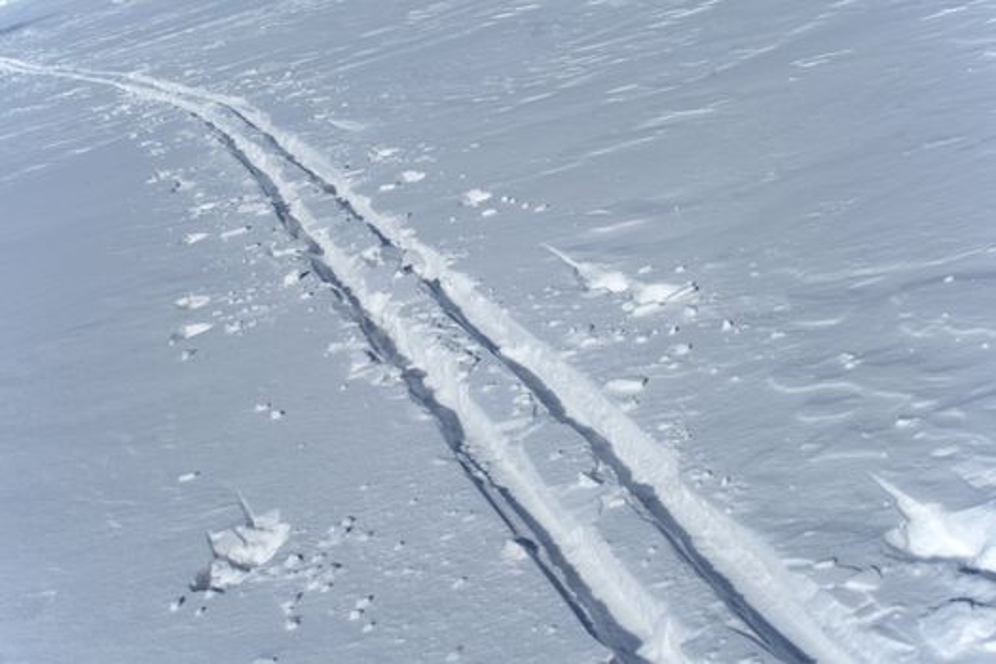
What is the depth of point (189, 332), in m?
6.01
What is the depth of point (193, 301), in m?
6.37
